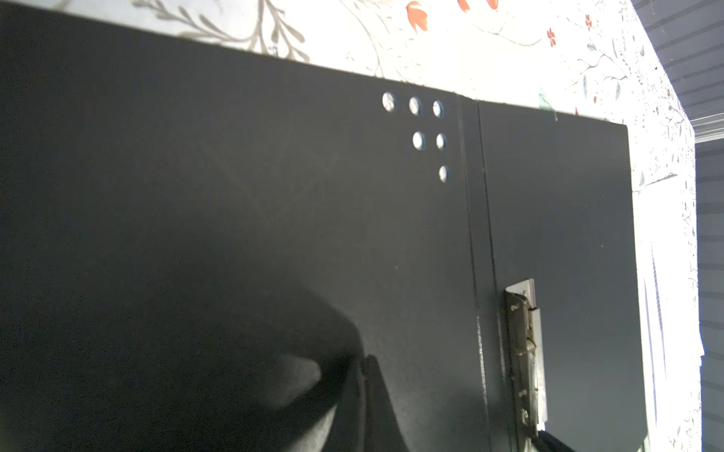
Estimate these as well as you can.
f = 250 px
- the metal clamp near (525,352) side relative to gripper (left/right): right
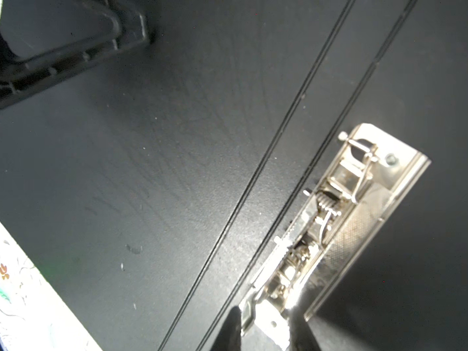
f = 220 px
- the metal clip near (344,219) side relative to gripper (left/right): right
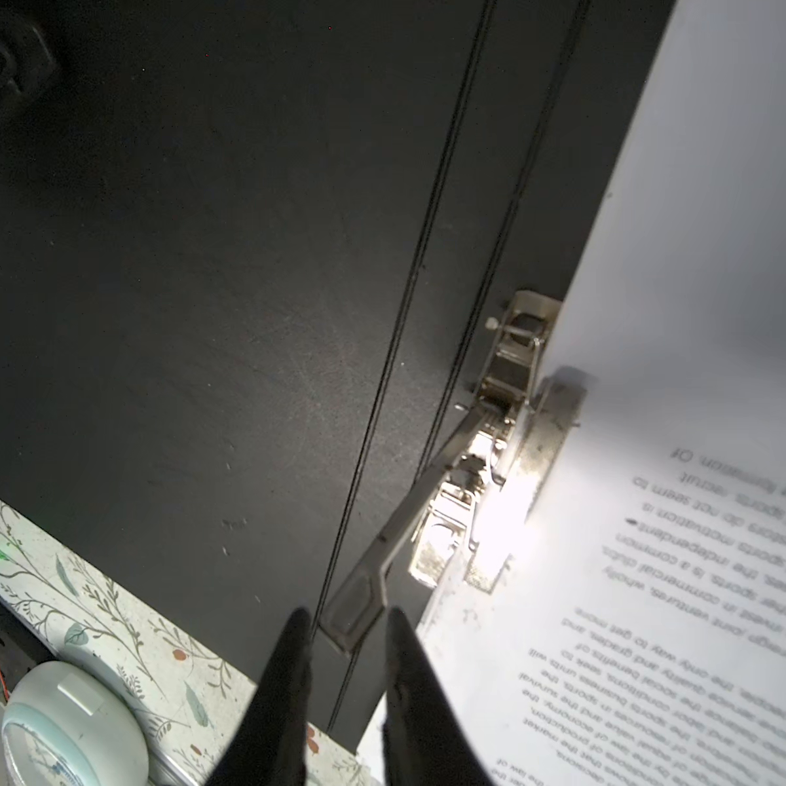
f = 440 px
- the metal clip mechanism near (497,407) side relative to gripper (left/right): right
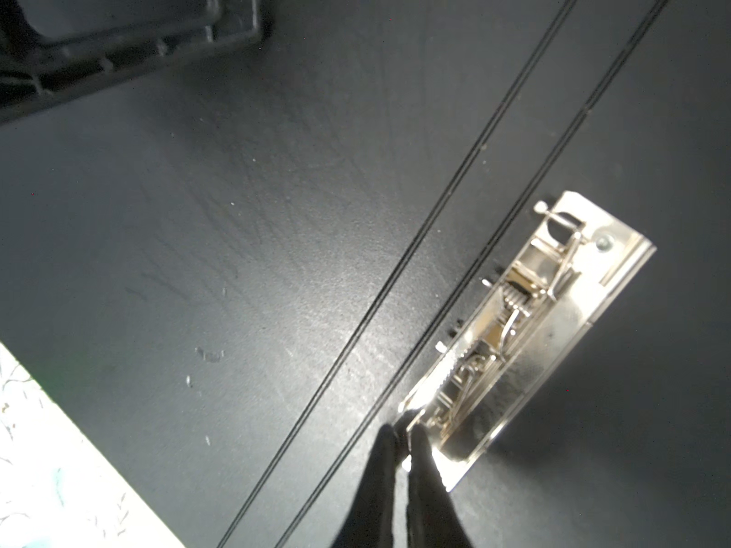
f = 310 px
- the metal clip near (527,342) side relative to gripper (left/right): right
